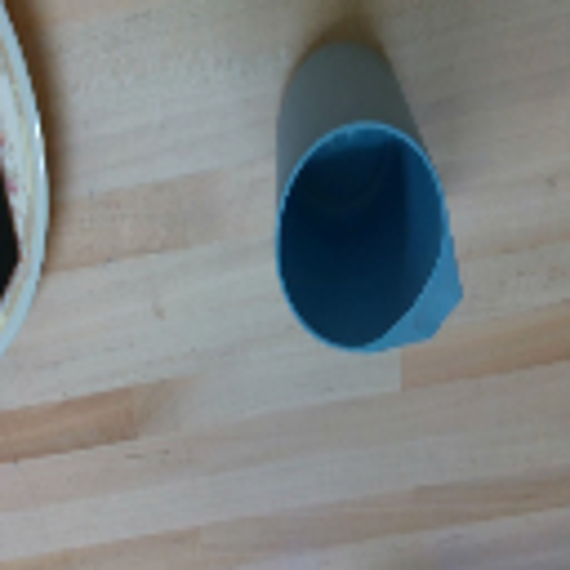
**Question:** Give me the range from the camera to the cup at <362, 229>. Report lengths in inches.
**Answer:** Roughly 13.2 inches

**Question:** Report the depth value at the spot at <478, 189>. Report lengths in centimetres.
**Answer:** Roughly 34.9 centimetres

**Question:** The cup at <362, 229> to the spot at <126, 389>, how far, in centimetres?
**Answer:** Roughly 19.3 centimetres

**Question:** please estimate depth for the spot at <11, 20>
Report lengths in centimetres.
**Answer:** Roughly 31.3 centimetres

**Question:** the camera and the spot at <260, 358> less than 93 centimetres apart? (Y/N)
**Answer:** Y

